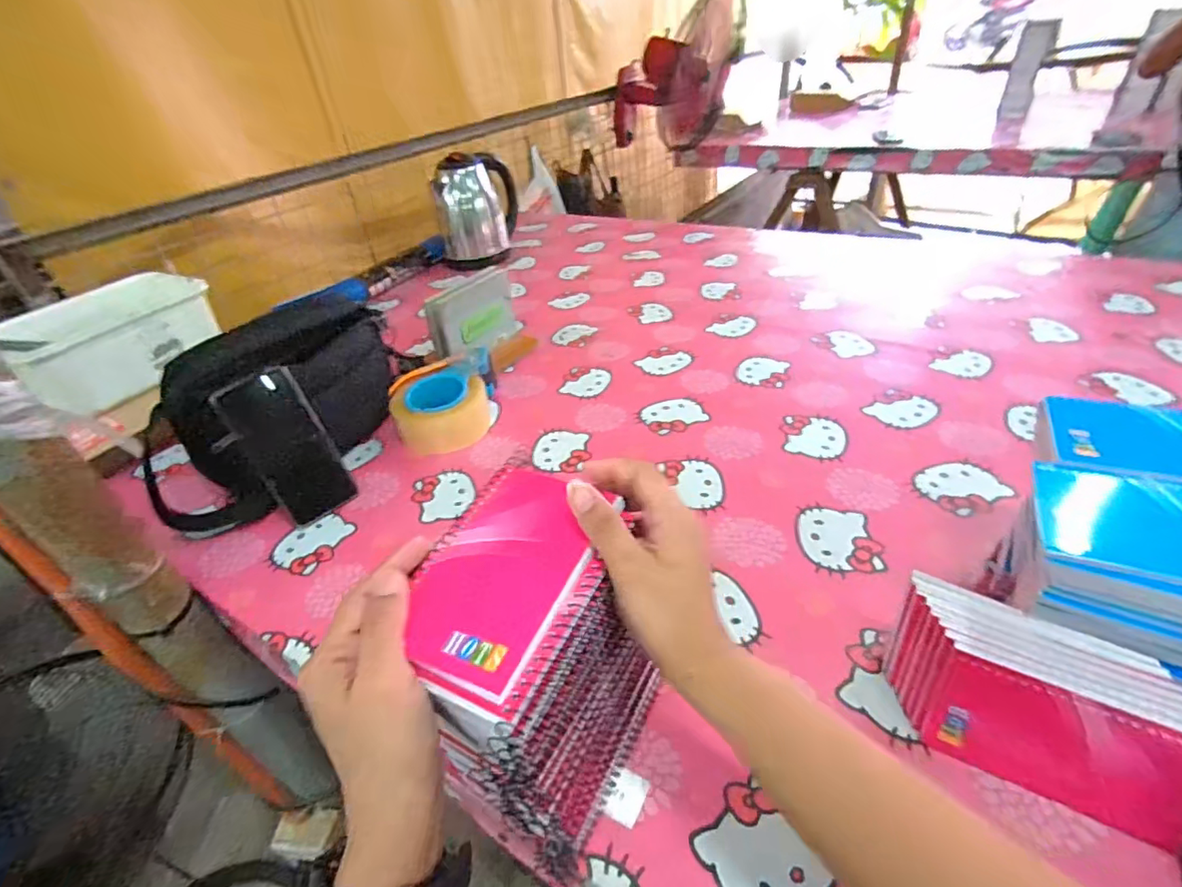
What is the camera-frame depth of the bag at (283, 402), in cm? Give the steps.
Opposite edges: (153, 416), (387, 416)
Physical size across the view ~ 27.4 cm
Apparent size = 387 - 153 = 234 px
Focal length ~ 540 px
Distance = focal length * physical size / apparent size = 540 * 27.4 / 234 = 63.2 cm
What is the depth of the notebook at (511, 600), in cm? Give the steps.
Opposite edges: (558, 475), (433, 676)
Physical size across the view ~ 12.8 cm
Apparent size = sqrt((558 - 433)**2 + (676 - 475)**2) = 237 px
Distance = focal length * physical size / apparent size = 540 * 12.8 / 237 = 29.2 cm
